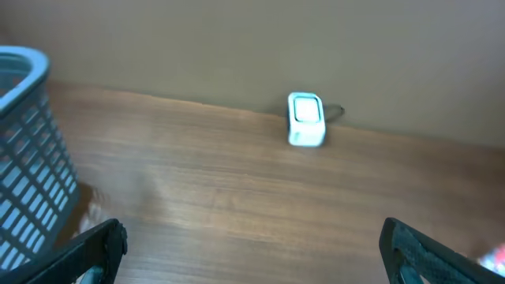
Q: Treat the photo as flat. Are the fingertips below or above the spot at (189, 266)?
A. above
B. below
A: A
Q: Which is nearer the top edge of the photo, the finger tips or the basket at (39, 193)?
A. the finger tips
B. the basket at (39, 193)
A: B
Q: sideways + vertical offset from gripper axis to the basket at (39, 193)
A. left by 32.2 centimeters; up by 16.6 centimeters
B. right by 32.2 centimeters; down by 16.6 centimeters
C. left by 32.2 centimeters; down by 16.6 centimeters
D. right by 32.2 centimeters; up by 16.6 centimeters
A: C
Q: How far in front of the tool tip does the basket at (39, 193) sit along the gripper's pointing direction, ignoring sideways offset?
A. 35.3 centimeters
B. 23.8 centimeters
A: B
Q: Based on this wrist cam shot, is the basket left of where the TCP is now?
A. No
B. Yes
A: B
